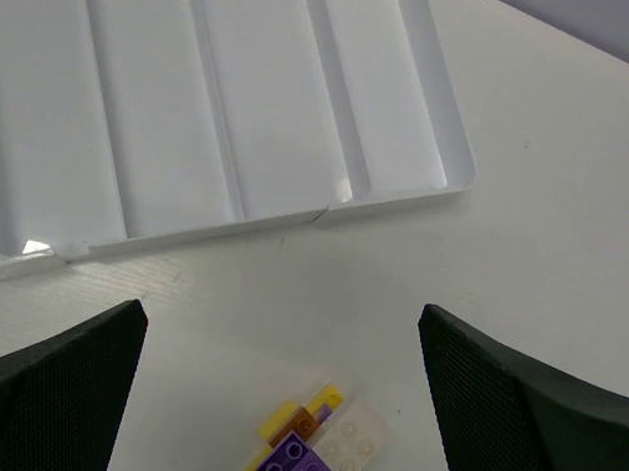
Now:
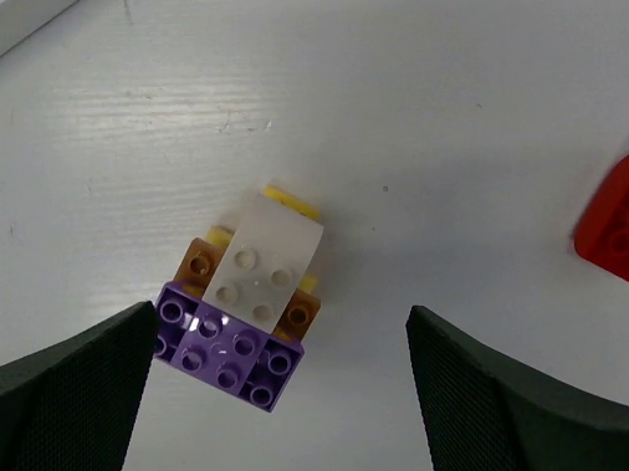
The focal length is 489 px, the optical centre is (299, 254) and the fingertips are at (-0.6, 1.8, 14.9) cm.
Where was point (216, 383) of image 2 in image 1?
out of view
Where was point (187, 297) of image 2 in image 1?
[302, 443]
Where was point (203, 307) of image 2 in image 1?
[311, 454]
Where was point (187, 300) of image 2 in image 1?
[302, 445]
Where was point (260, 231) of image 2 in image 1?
[358, 414]
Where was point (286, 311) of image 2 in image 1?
out of view
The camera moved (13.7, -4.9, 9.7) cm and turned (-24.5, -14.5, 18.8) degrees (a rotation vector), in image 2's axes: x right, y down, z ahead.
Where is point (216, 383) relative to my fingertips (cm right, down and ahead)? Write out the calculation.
Same point in image 1: out of view, so can't triangulate
Estimated depth ≈ 19.7 cm
Right of the camera = (x − centre x) × depth ÷ focal length = (216 − 299) × 19.7 ÷ 489 = -3.3 cm
Down from the camera = (y − centre y) × depth ÷ focal length = (383 − 254) × 19.7 ÷ 489 = 5.2 cm
From the fingertips = (right, down, depth) − fingertips = (-3.3, 5.2, 19.7) − (-0.6, 1.8, 14.9) = (-2.7, 3.4, 4.8) cm
Between the fingers? no
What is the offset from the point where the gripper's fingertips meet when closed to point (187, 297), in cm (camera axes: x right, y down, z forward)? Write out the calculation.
Same point in image 1: (302, 443)
Lens distortion: small
Without the rotation = (302, 443) rotated by (24.5, 14.5, -18.8) degrees = (451, 200)
Disparity in x = 451 − 187 = 264 px
Pixels from centre = 451 − 299 = 152 px
Depth = (focal length × move right − pixels from centre × move ahead) ÷ disparity = (489 × 13.7 − 152 × 9.7) ÷ 264 = (6699.3 − 1474.4) ÷ 264 = 5224.9 ÷ 264 = 19.8 cm
Right of the camera = (x − centre x) × depth ÷ focal length = (187 − 299) × 19.8 ÷ 489 = -4.5 cm
Down from the camera = (y − centre y) × depth ÷ focal length = (297 − 254) × 19.8 ÷ 489 = 1.7 cm
From the fingertips = (right, down, depth) − fingertips = (-4.5, 1.7, 19.8) − (-0.6, 1.8, 14.9) = (-3.9, -0.1, 4.9) cm
Between the fingers? no
